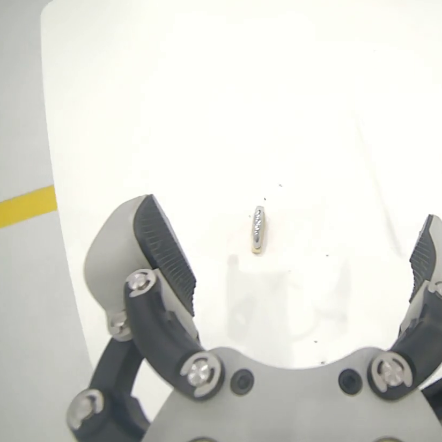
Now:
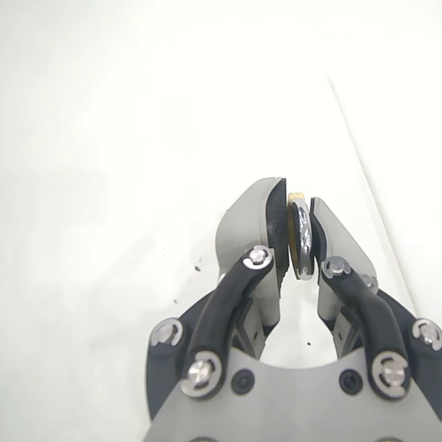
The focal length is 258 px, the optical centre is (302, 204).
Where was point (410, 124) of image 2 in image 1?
[395, 135]
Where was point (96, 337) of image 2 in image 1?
[194, 234]
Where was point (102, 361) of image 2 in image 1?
[194, 250]
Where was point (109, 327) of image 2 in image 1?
[204, 228]
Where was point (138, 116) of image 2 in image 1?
[241, 111]
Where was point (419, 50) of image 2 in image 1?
[402, 95]
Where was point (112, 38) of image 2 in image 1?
[231, 69]
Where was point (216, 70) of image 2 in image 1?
[287, 93]
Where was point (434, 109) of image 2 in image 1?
[410, 128]
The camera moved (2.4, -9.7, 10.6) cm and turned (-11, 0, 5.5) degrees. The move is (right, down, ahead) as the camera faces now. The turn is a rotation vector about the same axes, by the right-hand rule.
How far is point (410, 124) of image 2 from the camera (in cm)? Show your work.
Same point in image 1: (395, 135)
Lens distortion: small
With the camera's turn undone = (395, 135) rotated by (11, 0, -5.5) degrees = (392, 69)
Shift in y = 69 - 124 = -55 px
Pixels from centre = 69 - 204 = -135 px
Depth = (focal length · move down - pixels from centre · move ahead) / shift = (258 · (-9.7) - (-135) · 10.6) / (-55) = (-2502.6 - (-1431)) / (-55) = -1071.6 / (-55) = 19.5 cm
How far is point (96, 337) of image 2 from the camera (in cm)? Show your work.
Same point in image 1: (194, 234)
Lens distortion: too large to triangulate
Depth by eye ≈ 15.9 cm
